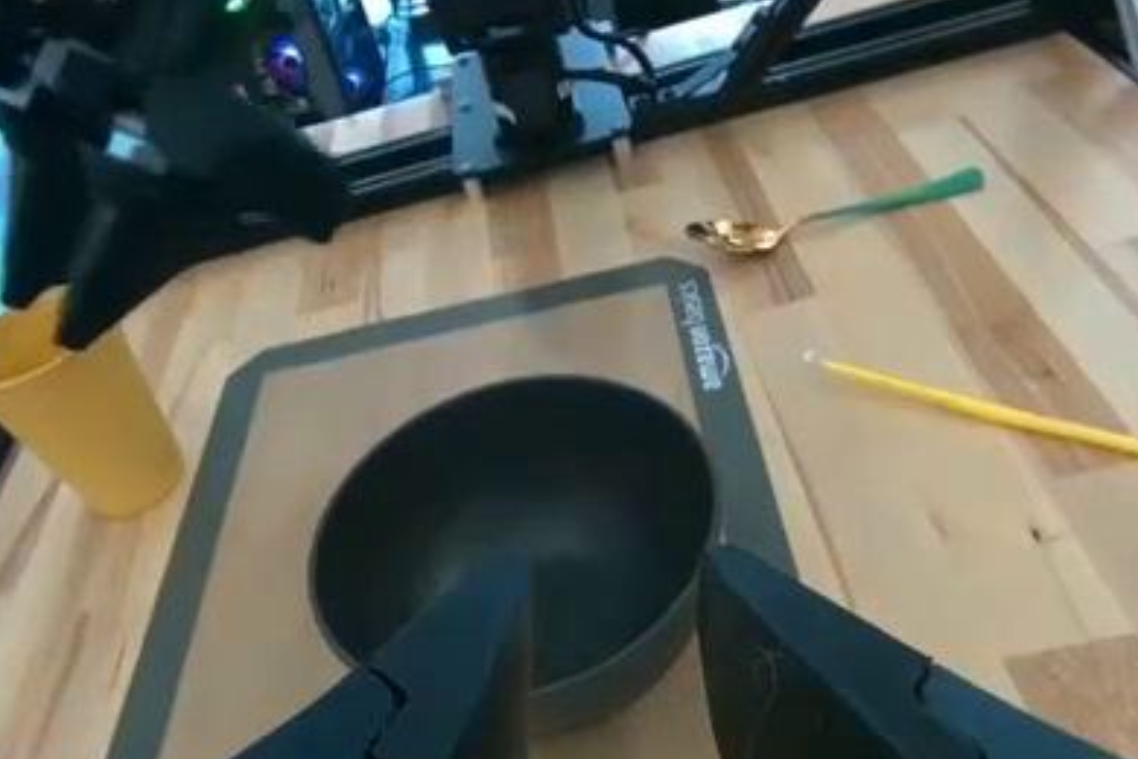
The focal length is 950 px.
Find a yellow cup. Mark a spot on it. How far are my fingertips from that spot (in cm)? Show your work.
Where the fingertips would meet: pixel (622, 594), depth ~ 11.0 cm
Yellow cup: pixel (77, 404), depth ~ 46.2 cm
Ahead = object depth - fingertip depth = 46.2 - 11.0 = 35.2 cm
Right of the fingertips ~ -23.5 cm
Down from the fingertips ~ -3.1 cm
Straight-line distance = sqrt(ahead**2 + right**2 + down**2) = sqrt(35.2**2 + (-23.5)**2 + (-3.1)**2) = 42.4 cm
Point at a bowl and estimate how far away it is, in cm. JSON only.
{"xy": [515, 521], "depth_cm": 40.7}
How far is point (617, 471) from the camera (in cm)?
38.5
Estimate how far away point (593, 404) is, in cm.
38.0
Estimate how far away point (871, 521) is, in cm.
39.2
